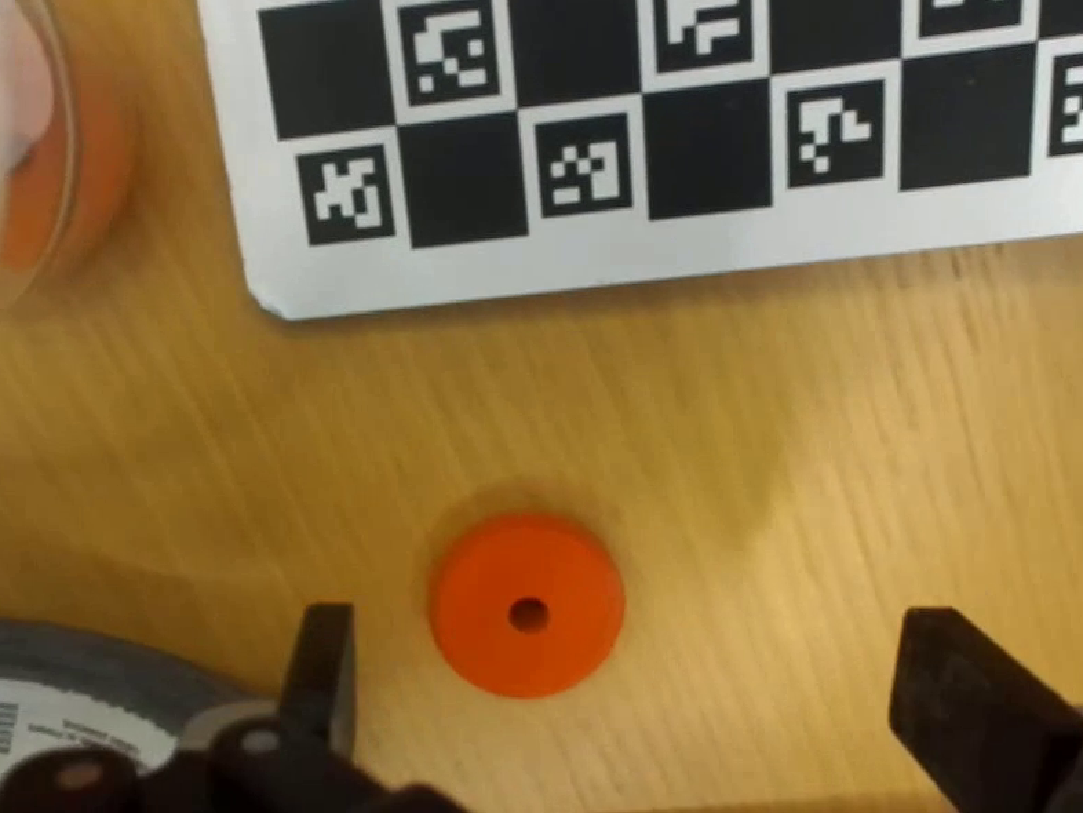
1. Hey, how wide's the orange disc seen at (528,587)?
My estimate is 37 mm.
